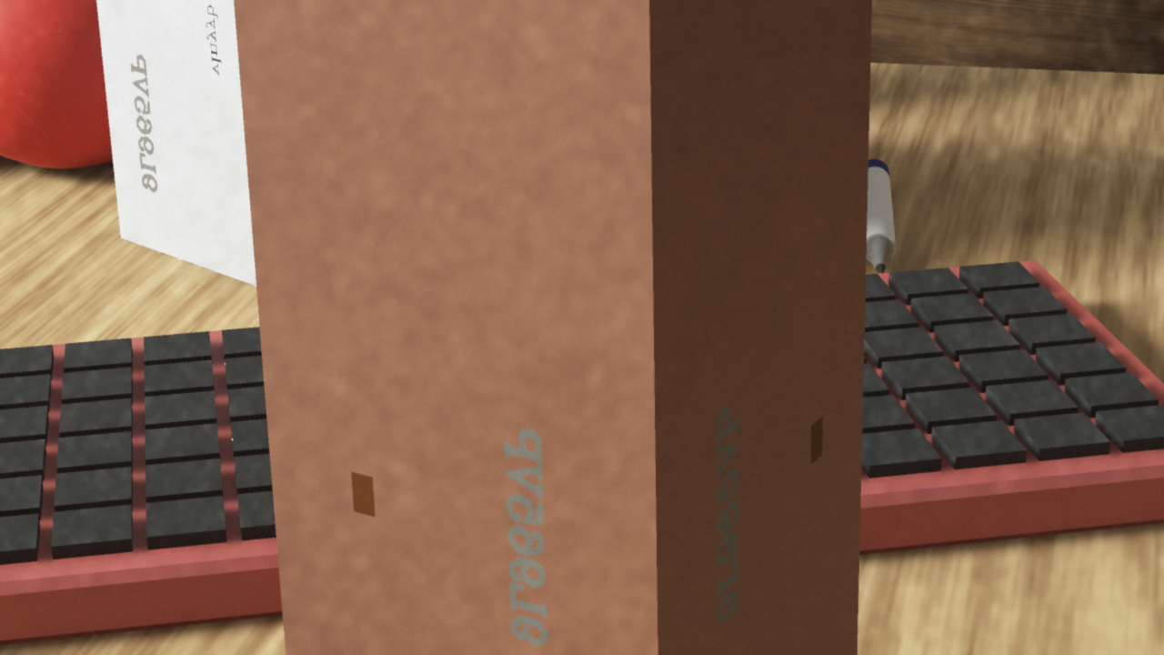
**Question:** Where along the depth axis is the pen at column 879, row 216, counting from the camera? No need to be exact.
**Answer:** About 27 inches

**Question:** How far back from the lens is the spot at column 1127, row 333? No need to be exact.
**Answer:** About 24 inches

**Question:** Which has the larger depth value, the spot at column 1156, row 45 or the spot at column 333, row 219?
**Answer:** The spot at column 1156, row 45

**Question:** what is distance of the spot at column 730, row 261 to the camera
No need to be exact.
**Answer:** About 13 inches

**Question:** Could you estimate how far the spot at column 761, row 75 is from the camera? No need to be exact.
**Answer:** About 13 inches

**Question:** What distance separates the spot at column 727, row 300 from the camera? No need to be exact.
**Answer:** About 13 inches

